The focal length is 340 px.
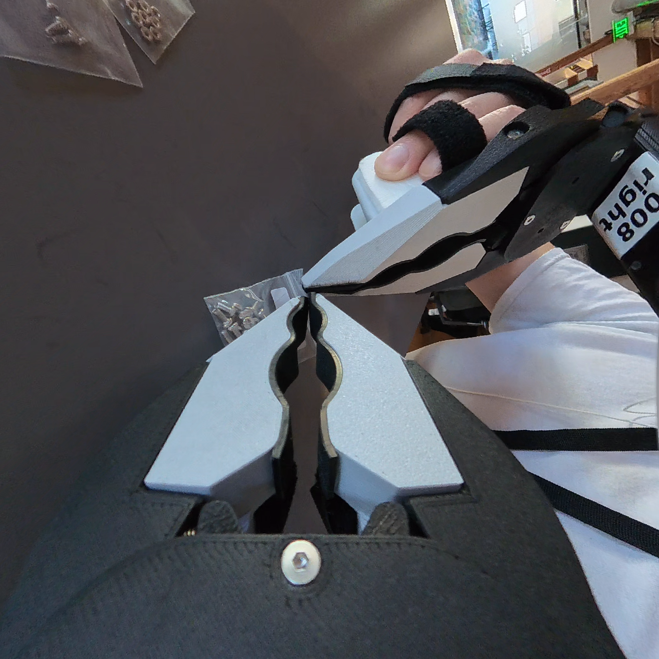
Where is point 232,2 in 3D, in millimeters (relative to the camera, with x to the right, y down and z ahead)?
(-46, -151, 152)

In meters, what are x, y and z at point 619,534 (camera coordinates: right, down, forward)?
(0.162, 0.115, 0.200)

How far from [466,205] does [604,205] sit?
0.097m

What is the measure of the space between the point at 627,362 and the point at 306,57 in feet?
1.031

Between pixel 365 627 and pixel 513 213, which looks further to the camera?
pixel 513 213

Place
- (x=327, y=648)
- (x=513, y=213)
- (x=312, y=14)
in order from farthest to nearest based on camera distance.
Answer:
(x=312, y=14)
(x=513, y=213)
(x=327, y=648)

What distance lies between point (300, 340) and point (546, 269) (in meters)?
0.348

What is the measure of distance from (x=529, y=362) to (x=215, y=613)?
31.6 cm

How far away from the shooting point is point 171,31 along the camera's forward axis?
123 mm

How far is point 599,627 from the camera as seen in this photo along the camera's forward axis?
4.9 centimetres

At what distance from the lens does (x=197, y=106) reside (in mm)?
129

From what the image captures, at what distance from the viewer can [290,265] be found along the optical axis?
0.165 m

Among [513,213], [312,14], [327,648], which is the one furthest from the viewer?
[312,14]

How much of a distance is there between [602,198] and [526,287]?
0.681 feet

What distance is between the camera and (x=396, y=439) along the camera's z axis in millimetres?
74

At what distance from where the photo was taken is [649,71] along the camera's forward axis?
10.639ft

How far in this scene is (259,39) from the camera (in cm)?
16.5

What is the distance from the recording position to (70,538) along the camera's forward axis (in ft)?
0.179

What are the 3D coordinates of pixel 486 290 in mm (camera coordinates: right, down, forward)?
(188, -48, 418)

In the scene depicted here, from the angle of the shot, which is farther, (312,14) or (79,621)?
(312,14)

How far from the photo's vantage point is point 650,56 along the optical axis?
5225 millimetres

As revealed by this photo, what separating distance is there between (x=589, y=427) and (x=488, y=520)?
24.2cm
